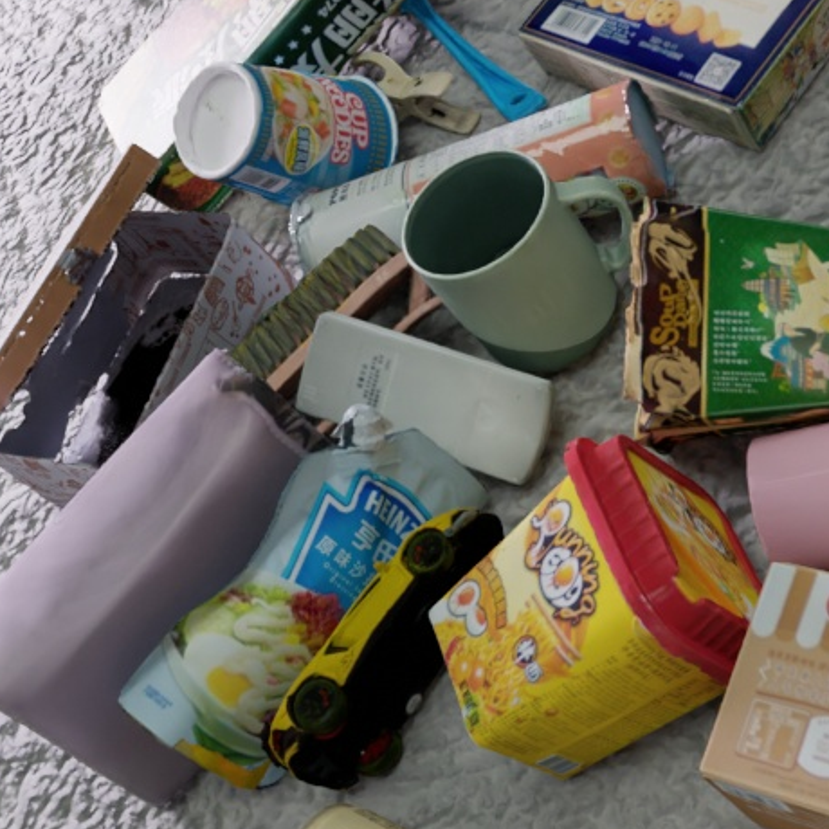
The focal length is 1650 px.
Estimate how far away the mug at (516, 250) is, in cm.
87.6
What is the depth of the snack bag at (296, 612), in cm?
81.2
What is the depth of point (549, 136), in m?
0.914
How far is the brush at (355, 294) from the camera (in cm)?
92.1
